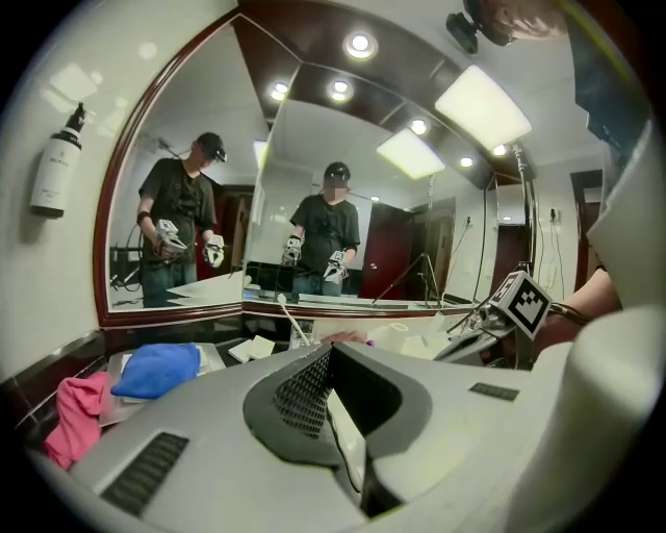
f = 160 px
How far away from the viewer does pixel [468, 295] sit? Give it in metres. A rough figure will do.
1.20
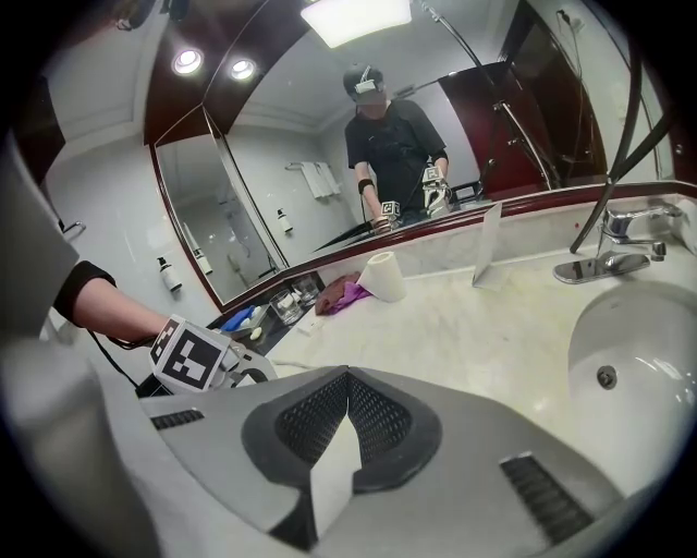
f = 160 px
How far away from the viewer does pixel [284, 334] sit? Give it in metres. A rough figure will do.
0.46
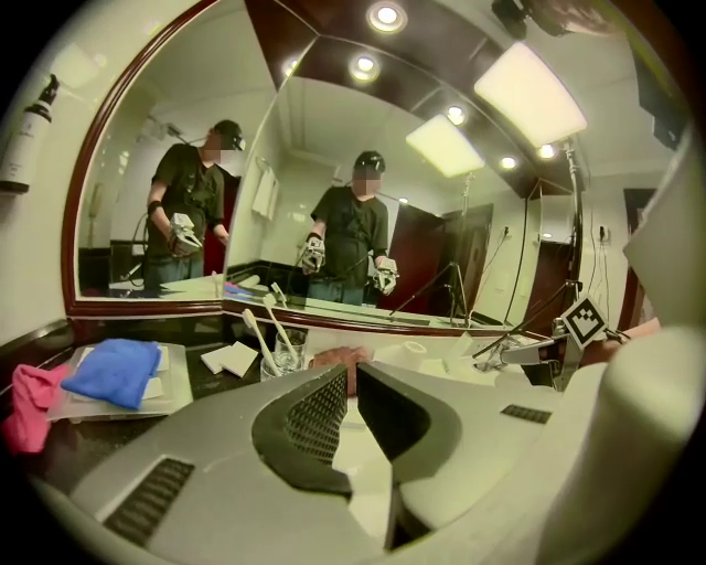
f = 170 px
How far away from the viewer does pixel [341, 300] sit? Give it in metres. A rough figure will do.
1.10
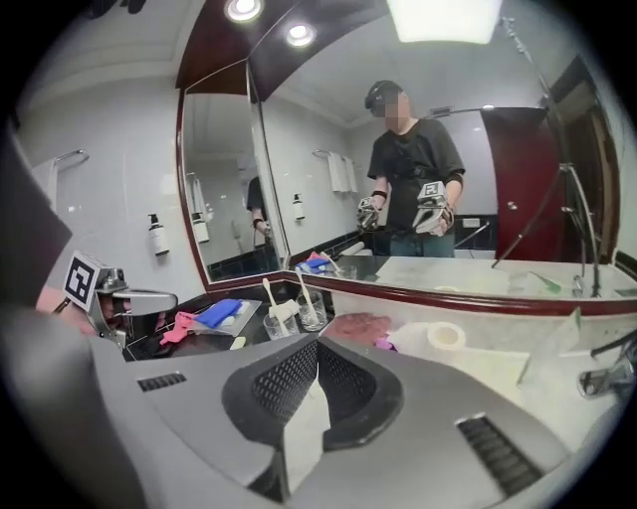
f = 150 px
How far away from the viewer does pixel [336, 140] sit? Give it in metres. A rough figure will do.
1.33
